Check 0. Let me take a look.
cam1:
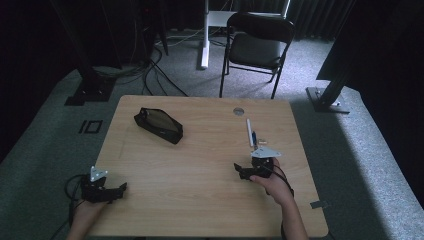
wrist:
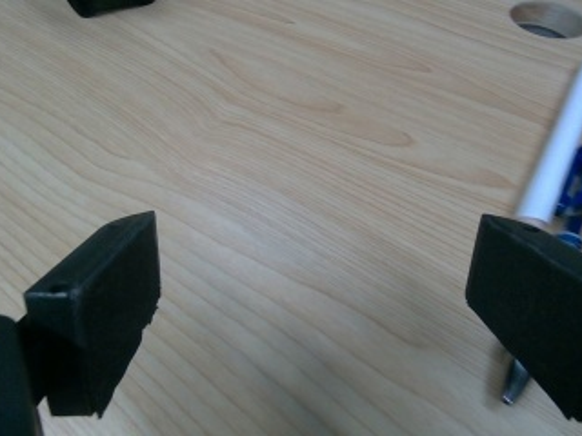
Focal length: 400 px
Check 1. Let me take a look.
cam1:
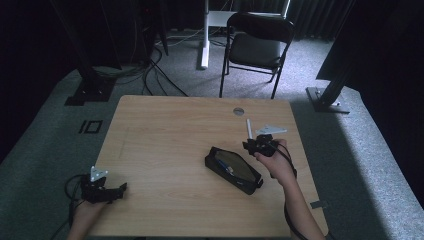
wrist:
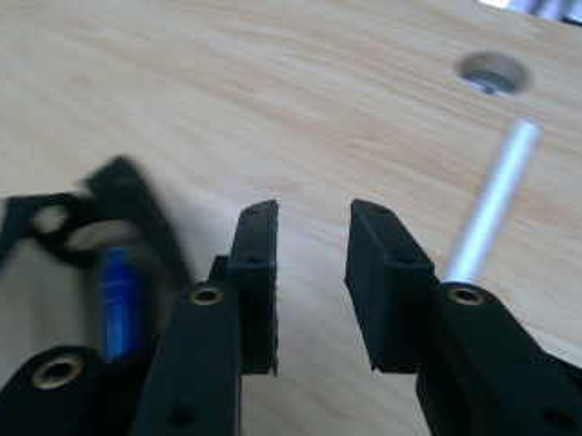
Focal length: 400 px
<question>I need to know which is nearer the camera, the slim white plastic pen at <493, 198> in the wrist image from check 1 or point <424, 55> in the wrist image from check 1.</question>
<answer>The slim white plastic pen at <493, 198> in the wrist image from check 1</answer>
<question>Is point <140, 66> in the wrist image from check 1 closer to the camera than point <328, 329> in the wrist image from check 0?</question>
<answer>No</answer>
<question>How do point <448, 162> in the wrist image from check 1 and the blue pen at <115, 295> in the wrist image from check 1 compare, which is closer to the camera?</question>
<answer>The blue pen at <115, 295> in the wrist image from check 1</answer>
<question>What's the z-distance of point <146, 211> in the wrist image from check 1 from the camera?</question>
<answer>Roughly 0.167 meters</answer>
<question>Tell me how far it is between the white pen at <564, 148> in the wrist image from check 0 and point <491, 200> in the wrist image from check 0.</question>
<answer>Roughly 0.045 meters</answer>
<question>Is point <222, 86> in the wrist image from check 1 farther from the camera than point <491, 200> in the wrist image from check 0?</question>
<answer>Yes</answer>
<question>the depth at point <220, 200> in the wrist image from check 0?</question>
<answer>Roughly 0.180 meters</answer>
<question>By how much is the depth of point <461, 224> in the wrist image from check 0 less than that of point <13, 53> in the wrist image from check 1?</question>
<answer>0.160 meters</answer>
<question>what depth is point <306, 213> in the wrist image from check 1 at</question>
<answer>Roughly 0.235 meters</answer>
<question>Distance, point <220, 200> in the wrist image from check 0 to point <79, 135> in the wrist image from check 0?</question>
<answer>Roughly 0.090 meters</answer>
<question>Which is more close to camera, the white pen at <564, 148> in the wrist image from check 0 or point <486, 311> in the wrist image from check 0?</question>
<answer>Point <486, 311> in the wrist image from check 0</answer>
